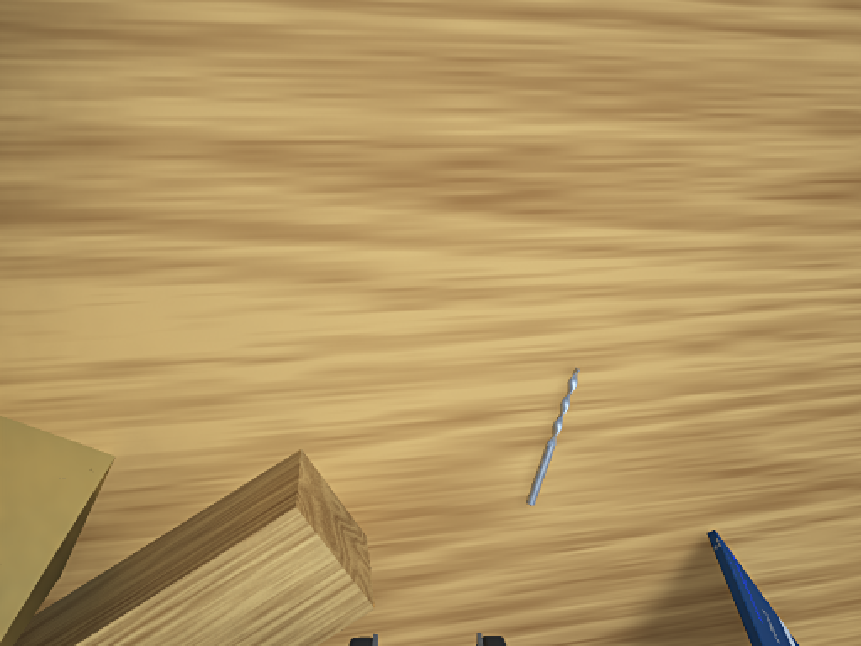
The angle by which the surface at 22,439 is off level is 62°.
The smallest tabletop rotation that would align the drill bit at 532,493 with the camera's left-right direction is 73°.
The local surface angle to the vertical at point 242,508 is 0°.
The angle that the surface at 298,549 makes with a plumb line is 90°.
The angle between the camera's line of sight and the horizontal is 73°.
